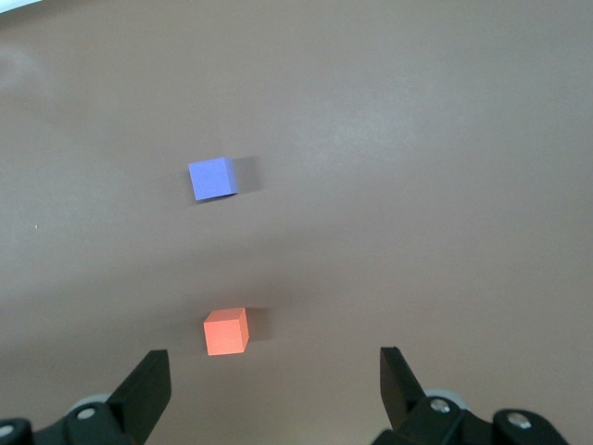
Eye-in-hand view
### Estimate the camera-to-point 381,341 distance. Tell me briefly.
Point 381,341 lies at roughly 67.0cm from the camera.

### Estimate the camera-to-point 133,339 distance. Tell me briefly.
Point 133,339 lies at roughly 68.2cm from the camera.

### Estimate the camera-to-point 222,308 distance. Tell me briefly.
Point 222,308 lies at roughly 66.9cm from the camera.

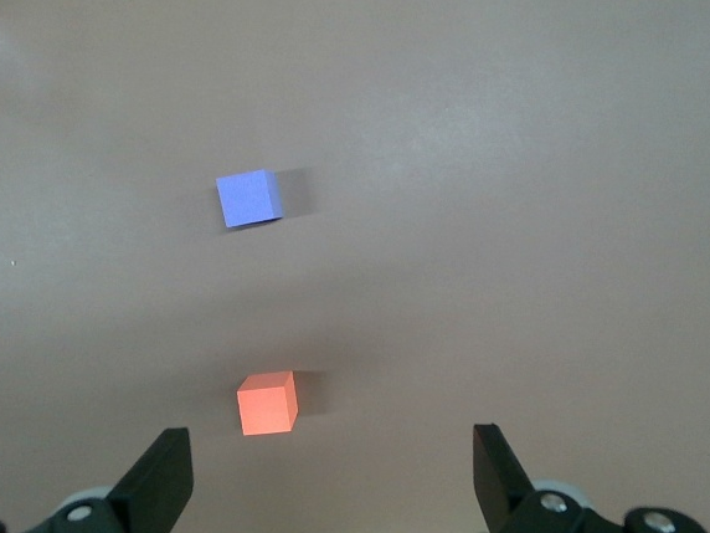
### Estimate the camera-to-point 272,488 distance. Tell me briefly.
Point 272,488 lies at roughly 70.1cm from the camera.

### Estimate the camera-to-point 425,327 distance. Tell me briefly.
Point 425,327 lies at roughly 65.4cm from the camera.

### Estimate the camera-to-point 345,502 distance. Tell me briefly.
Point 345,502 lies at roughly 69.9cm from the camera.

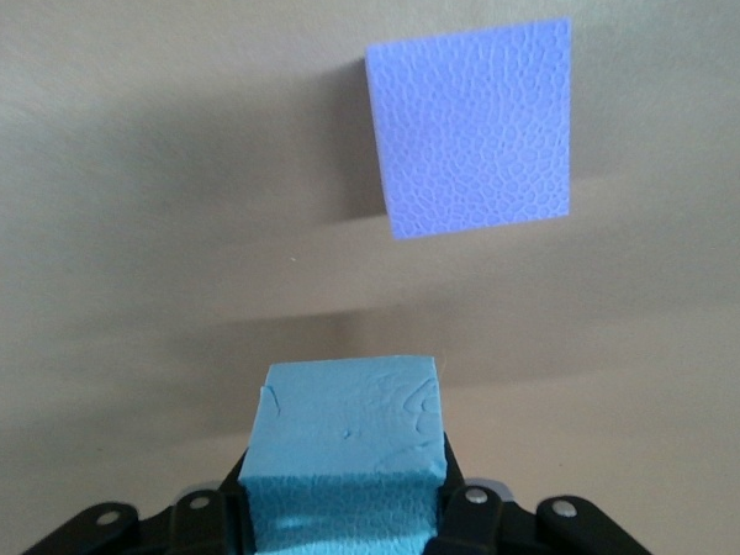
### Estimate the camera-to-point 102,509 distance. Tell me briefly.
Point 102,509 lies at roughly 10.9cm from the camera.

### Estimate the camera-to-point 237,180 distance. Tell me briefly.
Point 237,180 lies at roughly 21.1cm from the camera.

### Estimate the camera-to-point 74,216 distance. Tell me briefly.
Point 74,216 lies at roughly 21.6cm from the camera.

